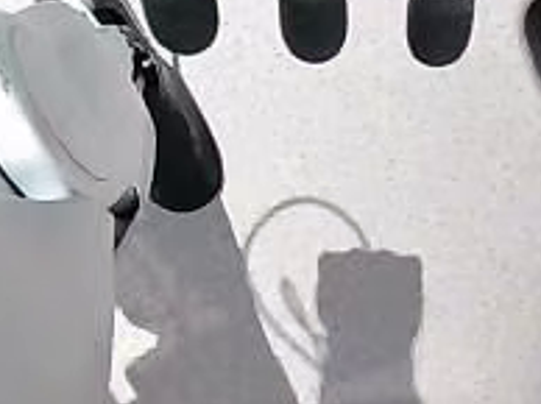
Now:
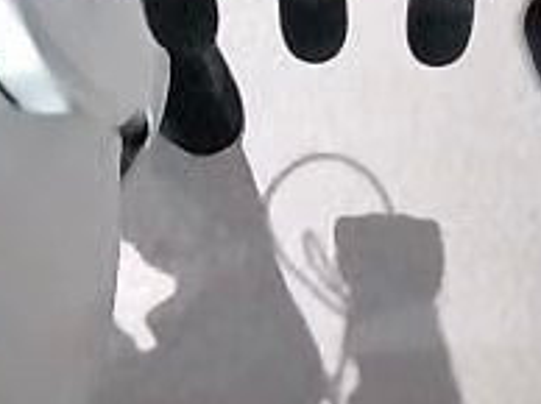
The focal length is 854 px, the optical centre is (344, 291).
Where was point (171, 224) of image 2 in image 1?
[153, 279]
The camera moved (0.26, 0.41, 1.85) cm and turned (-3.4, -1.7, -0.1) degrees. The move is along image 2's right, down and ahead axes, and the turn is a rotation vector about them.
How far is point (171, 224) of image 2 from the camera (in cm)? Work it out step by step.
Same point in image 1: (153, 279)
Lens distortion: small
Without the rotation = (153, 279) rotated by (3.4, 1.7, 0.1) degrees = (179, 228)
Parallax in x = 179 − 171 = 8 px, too small to triangulate
Estimated depth ≈ 68.7 cm
